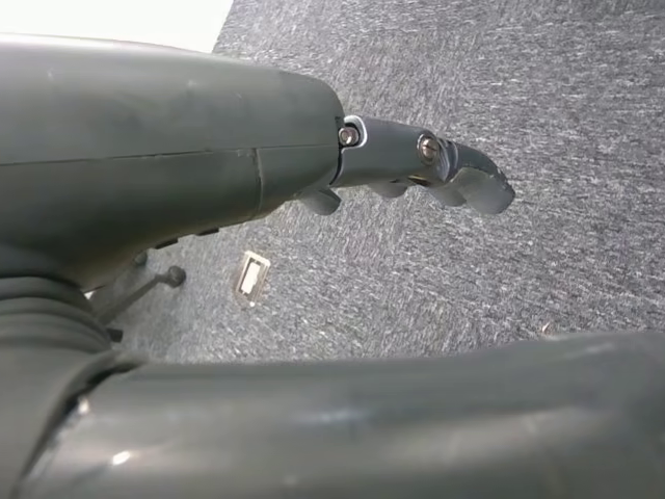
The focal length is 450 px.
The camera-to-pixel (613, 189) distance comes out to 0.521 m.
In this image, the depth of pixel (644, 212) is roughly 0.496 m.
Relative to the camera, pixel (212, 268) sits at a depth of 0.966 m.
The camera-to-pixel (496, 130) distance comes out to 0.637 m.
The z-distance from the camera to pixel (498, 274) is 0.583 m.
